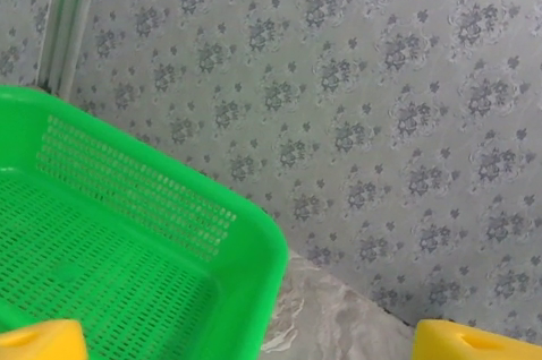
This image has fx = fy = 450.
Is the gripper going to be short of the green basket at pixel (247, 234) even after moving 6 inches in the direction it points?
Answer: yes
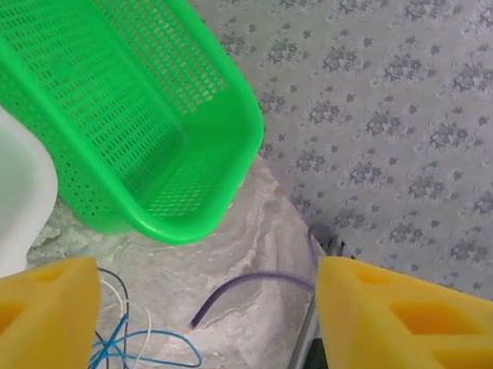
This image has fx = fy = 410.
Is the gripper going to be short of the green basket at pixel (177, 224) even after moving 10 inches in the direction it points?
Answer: no
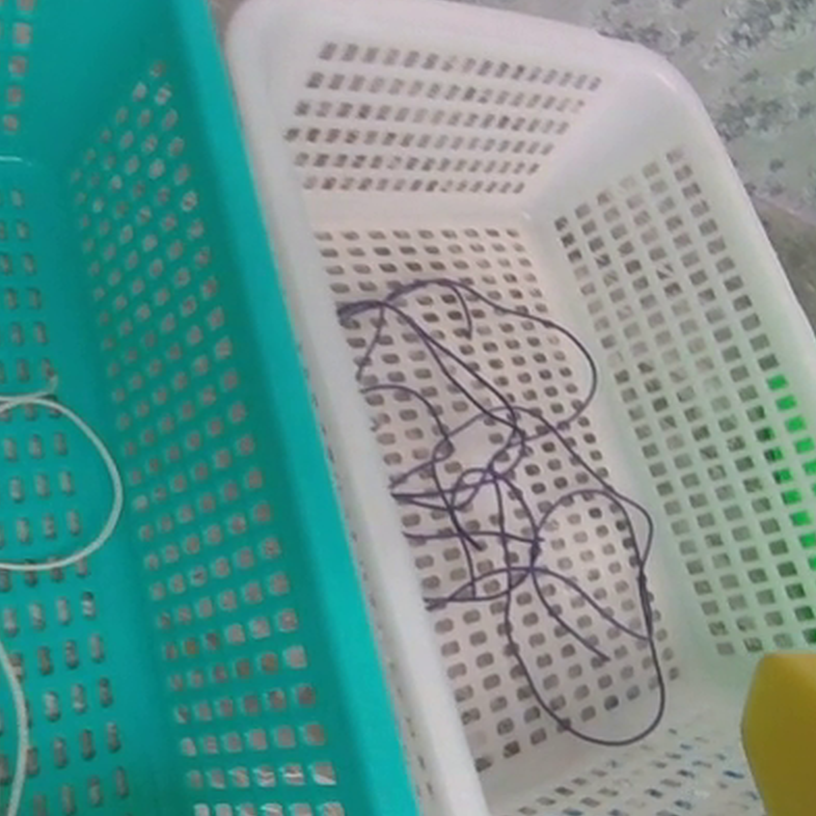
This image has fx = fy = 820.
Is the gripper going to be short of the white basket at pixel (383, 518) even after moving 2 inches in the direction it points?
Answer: yes
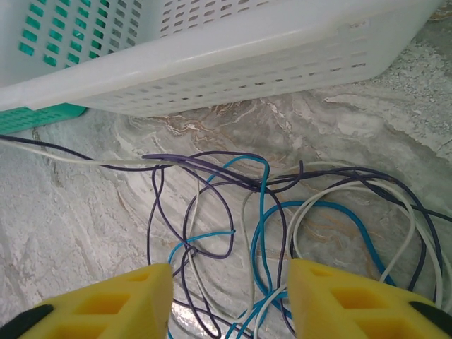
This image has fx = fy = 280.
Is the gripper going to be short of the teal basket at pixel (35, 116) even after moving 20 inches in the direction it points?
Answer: no
